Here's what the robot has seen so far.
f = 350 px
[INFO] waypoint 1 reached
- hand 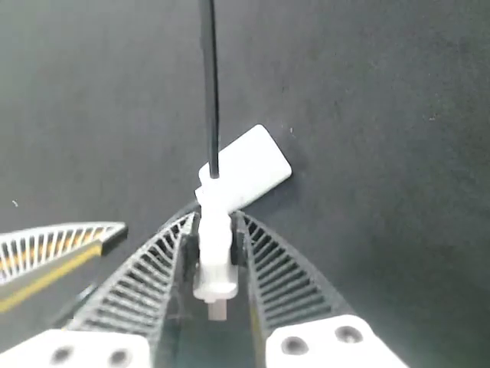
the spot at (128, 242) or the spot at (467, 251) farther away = The spot at (128, 242).
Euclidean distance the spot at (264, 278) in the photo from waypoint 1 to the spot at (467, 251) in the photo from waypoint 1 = 11.8 centimeters.
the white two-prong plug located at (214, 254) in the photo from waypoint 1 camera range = 11.7 centimeters.
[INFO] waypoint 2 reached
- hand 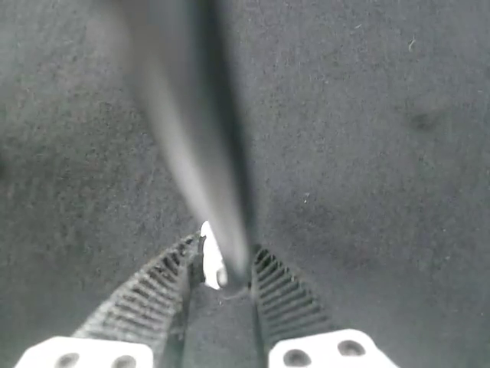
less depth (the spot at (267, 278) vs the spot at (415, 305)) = The spot at (267, 278).
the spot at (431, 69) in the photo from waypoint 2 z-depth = 18.9 centimeters.
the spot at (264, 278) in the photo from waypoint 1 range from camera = 9.8 centimeters.
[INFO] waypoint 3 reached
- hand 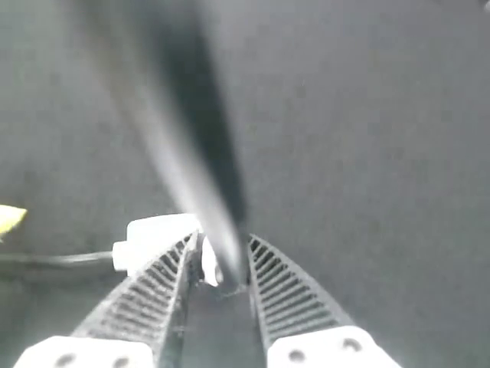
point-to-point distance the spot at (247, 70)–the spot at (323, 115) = 5.9 centimeters.
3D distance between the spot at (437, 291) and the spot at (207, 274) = 13.2 centimeters.
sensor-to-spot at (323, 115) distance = 22.1 centimeters.
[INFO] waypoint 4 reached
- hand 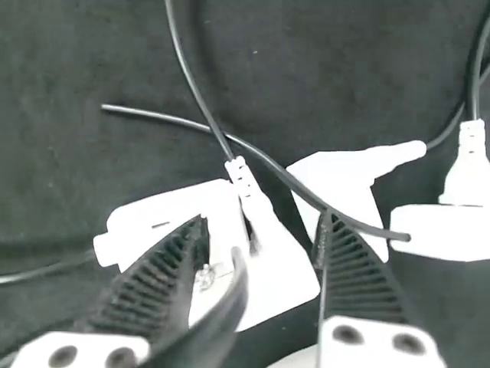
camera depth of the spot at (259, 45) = 14.5 centimeters.
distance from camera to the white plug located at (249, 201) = 12.4 centimeters.
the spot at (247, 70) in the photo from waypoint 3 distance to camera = 23.2 centimeters.
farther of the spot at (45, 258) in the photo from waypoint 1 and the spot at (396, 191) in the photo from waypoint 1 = The spot at (396, 191) in the photo from waypoint 1.
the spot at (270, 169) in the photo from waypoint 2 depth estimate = 18.6 centimeters.
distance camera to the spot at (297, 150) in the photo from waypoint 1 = 21.6 centimeters.
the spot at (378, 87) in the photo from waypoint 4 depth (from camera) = 15.6 centimeters.
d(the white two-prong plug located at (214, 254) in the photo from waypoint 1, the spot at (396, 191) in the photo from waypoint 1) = 11.5 centimeters.
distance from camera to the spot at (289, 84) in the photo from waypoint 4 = 14.9 centimeters.
